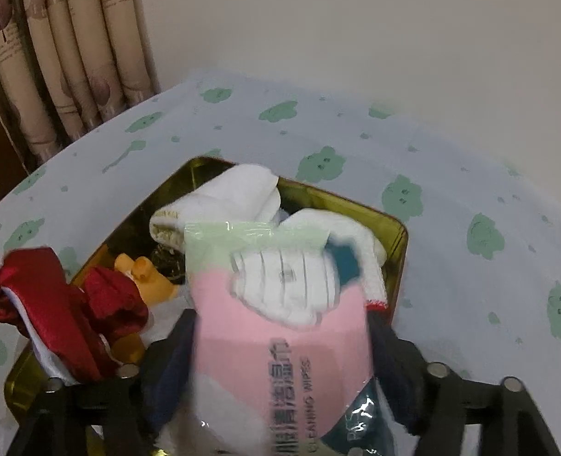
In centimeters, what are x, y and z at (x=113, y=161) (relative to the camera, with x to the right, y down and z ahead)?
(-21.1, -8.6, 30.9)

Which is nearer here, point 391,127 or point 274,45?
point 391,127

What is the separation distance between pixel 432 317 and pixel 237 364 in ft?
0.53

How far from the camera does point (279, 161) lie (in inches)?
11.92

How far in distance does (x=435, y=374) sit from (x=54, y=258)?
157 mm

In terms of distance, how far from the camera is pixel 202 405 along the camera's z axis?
0.08 m

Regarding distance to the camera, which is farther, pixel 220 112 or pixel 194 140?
pixel 220 112

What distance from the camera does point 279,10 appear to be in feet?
1.17

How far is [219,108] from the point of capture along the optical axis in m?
0.39

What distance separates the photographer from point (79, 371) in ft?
0.23

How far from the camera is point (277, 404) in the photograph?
0.08 meters

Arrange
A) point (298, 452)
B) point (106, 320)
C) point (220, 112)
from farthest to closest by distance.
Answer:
1. point (220, 112)
2. point (106, 320)
3. point (298, 452)

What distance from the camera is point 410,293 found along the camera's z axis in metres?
0.20

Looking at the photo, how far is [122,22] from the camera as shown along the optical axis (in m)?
0.48

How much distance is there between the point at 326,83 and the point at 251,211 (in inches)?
13.15

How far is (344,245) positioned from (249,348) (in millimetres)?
68

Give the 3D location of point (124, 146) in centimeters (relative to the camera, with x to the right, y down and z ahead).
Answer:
(-21.3, -11.4, 33.5)

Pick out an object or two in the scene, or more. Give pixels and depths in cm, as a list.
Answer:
- crumpled red satin cloth (53, 309): 7.5 cm
